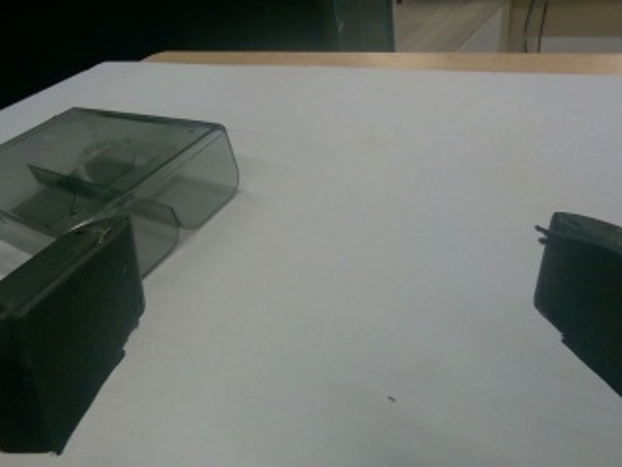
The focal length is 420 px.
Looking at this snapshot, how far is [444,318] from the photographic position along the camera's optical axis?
0.187m

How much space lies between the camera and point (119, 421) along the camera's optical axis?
17.9cm

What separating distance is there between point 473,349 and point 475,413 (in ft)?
0.091

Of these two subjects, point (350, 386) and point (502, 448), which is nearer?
point (502, 448)

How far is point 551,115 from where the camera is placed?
0.297 m

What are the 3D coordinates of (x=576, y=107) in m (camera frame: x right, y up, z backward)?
(0.189, 0.089, -0.299)

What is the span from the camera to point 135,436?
0.172m

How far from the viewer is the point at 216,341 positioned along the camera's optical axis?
0.202 meters

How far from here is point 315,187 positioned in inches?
11.28

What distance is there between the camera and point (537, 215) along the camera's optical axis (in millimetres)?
225

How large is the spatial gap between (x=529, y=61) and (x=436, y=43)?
7.394ft

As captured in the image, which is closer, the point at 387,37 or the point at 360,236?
the point at 360,236

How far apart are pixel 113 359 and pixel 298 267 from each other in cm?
15.7

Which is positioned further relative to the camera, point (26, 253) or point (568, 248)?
point (26, 253)

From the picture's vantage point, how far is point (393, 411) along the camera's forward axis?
0.160m

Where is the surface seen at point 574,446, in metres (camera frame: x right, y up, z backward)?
(0.086, -0.070, -0.138)

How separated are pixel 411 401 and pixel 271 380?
58 mm

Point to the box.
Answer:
(92, 176)
